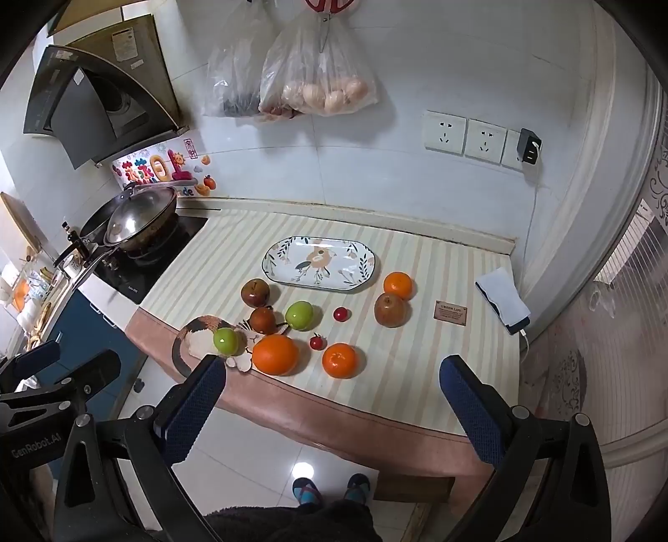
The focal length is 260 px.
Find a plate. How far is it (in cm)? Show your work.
Pixel: (323, 264)
Edges: (264, 258), (374, 268)
Apparent size = √((374 - 264)² + (268 - 258)²) = 110 px
Physical size ≈ 27.8 cm
Distance from the camera = focal length · physical size / apparent size = 260 · 27.8 / 110 = 65.7 cm
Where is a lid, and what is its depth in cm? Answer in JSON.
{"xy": [140, 207], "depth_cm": 64.9}
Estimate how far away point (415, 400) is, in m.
0.412
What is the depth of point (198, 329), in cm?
55.7
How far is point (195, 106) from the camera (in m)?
0.557
